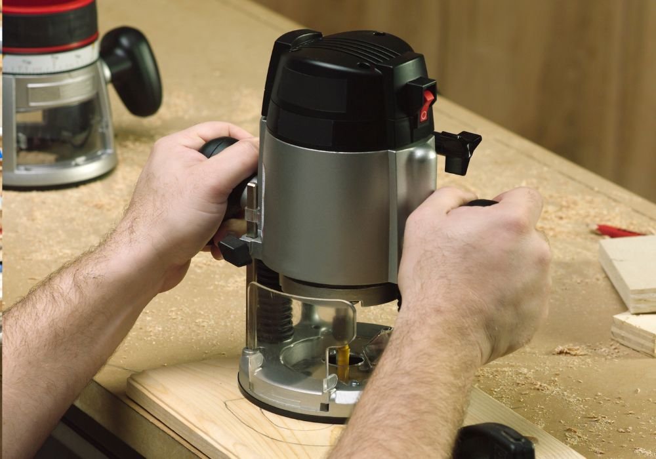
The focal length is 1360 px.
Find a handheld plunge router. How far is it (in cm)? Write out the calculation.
Location: (330, 211)
Opposite edges: (290, 416), (367, 33)
Apparent span = √((367 - 290)² + (416 - 33)²) = 391 px
True span ≈ 27.1 cm
Depth = focal length · true span / apparent span = 1360 · 27.1 / 391 = 94.3 cm
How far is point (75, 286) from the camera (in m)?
1.08
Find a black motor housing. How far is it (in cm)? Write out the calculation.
Location: (347, 91)
Opposite edges: (266, 84), (433, 99)
Apparent span = √((433 - 266)² + (99 - 84)²) = 168 px
True span ≈ 11.4 cm
Depth = focal length · true span / apparent span = 1360 · 11.4 / 168 = 92.3 cm
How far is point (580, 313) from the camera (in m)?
1.24
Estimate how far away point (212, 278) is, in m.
1.32
